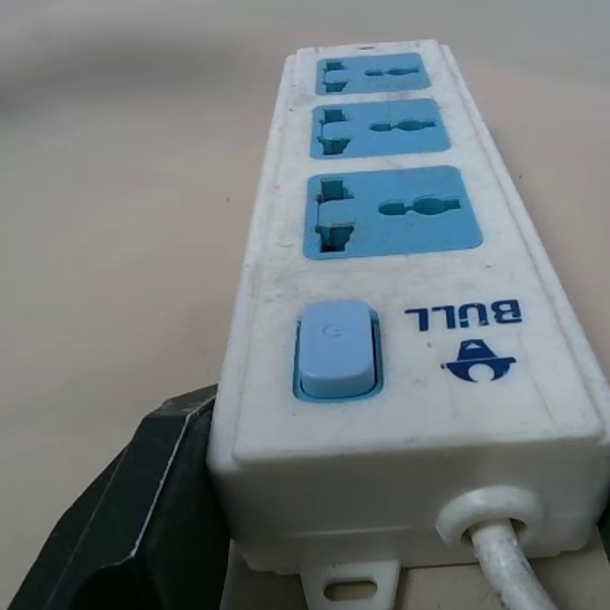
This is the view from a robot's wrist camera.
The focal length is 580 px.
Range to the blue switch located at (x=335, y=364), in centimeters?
The camera is 8 centimeters from the blue switch located at (x=335, y=364).

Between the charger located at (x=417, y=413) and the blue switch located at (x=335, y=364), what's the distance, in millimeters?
About 13 millimeters apart.

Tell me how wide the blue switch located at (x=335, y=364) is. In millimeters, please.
It measures about 10 millimeters.

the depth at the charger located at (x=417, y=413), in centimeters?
I'd estimate 8 centimeters.

